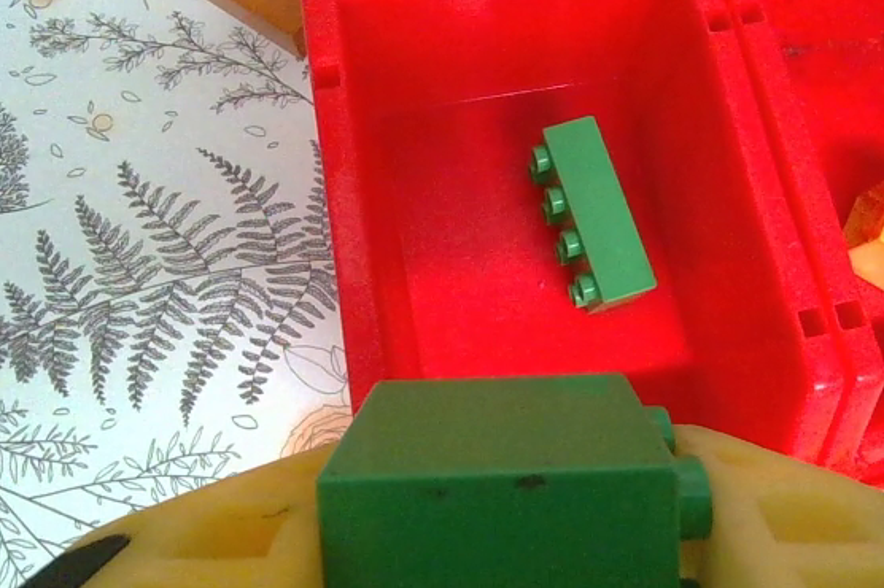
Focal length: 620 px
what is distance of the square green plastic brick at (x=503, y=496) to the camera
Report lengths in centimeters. roughly 6.4 centimeters
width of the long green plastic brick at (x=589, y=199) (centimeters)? roughly 2.4 centimeters
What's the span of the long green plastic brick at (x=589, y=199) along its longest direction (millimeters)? roughly 63 millimeters
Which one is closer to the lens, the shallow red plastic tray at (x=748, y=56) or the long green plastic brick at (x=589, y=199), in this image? the shallow red plastic tray
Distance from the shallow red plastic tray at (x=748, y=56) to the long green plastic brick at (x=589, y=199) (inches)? roughly 2.6 inches
